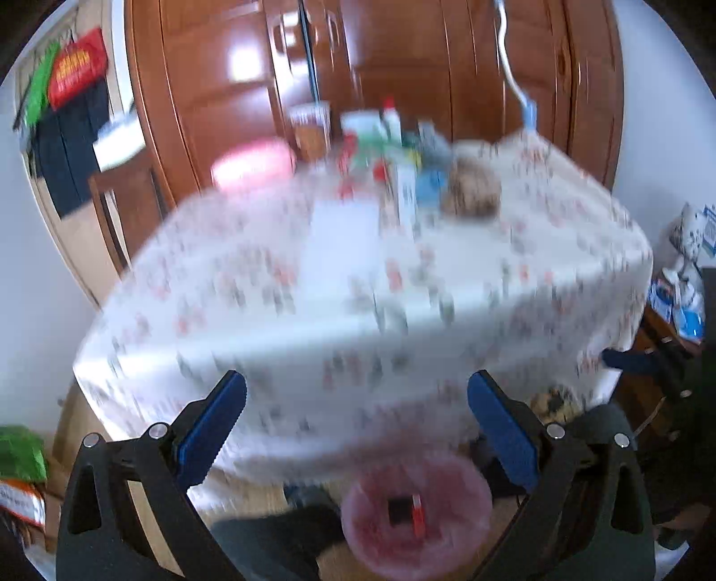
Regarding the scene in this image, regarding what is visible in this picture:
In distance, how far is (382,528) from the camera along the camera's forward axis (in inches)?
20.26

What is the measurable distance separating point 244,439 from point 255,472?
0.18 m

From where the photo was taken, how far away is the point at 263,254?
0.890 feet

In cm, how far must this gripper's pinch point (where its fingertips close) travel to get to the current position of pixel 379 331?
6.3

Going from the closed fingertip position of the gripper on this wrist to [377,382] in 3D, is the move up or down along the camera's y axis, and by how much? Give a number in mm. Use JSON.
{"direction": "down", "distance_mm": 40}

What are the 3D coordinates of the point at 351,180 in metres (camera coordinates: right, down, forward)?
(-0.005, -0.182, 0.402)

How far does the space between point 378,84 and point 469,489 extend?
0.87m

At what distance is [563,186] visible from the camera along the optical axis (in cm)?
34.4

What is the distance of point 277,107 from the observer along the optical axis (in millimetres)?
459

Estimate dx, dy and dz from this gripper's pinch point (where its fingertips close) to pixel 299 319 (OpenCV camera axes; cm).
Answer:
(-4.0, -1.8, 6.5)

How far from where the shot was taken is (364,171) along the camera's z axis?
37.5 centimetres

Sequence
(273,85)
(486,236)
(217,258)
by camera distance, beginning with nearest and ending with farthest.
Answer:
(486,236) → (217,258) → (273,85)

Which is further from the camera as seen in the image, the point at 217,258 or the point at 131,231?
the point at 131,231

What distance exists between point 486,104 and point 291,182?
0.53m

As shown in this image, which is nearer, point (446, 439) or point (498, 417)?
point (498, 417)

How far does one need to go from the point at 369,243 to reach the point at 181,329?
190mm

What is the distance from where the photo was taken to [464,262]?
22.1 cm

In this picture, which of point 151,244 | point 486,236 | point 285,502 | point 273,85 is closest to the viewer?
point 486,236

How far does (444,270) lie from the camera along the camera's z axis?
8.51 inches

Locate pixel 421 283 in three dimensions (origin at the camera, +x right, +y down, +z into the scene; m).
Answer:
(0.051, -0.010, 0.208)

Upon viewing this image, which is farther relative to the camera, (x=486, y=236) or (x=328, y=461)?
(x=328, y=461)

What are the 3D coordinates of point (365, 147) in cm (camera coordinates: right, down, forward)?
(1.7, -21.7, 35.8)

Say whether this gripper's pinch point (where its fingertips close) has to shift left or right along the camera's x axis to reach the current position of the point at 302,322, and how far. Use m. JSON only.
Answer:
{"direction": "left", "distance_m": 0.037}

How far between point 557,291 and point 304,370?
0.749ft

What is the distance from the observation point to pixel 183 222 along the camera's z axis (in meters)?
0.40

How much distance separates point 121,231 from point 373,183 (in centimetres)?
91.3

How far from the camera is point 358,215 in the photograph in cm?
30.6
